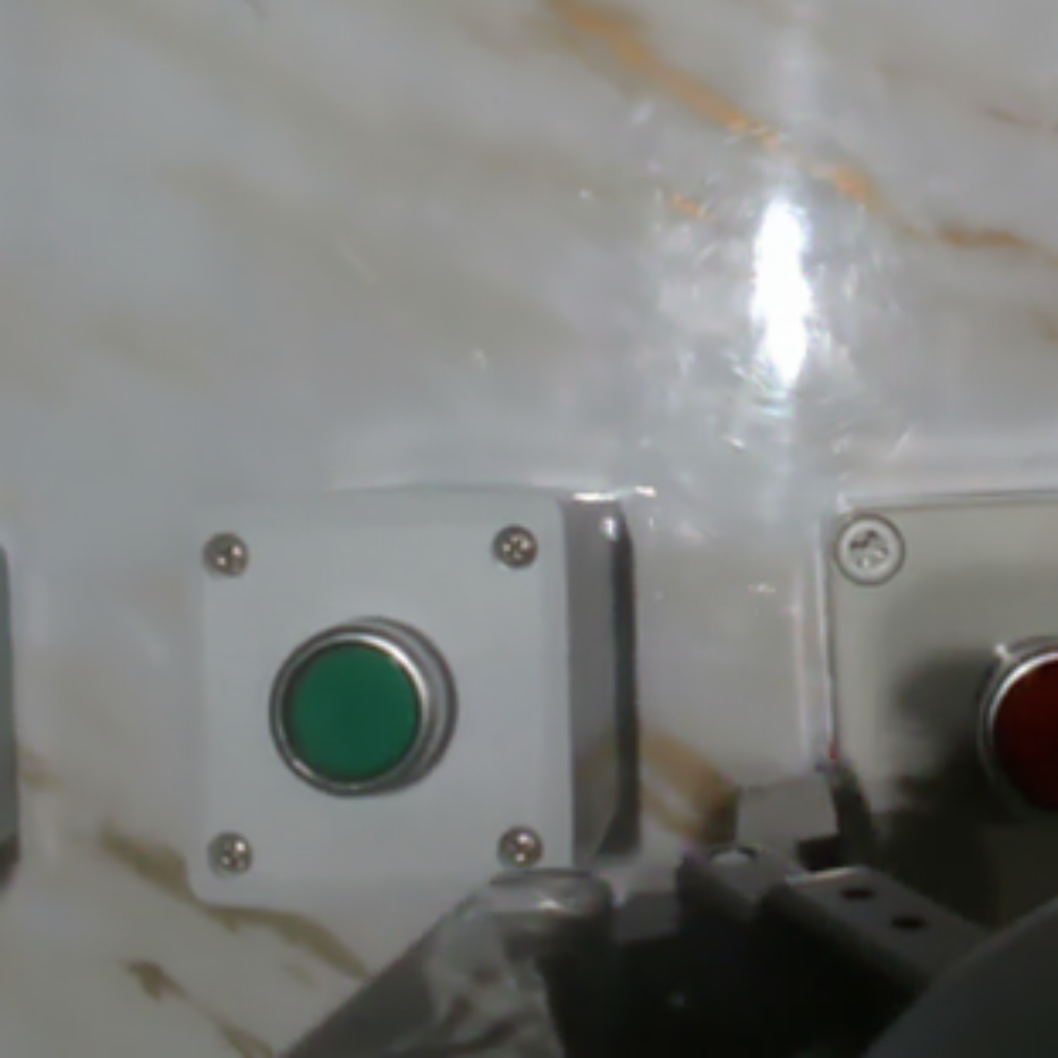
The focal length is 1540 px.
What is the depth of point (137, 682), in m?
0.351
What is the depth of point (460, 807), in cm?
27.2
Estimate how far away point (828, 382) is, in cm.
34.4
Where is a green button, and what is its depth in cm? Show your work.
Pixel: (348, 688)
Edges: (301, 761), (400, 662)
Span in the image = √((400 − 301)² + (761 − 662)²) = 140 px
Real span ≈ 2.4 cm
Distance from the camera = focal length × real span / span in the image = 1540 × 2.4 / 140 = 26.4 cm
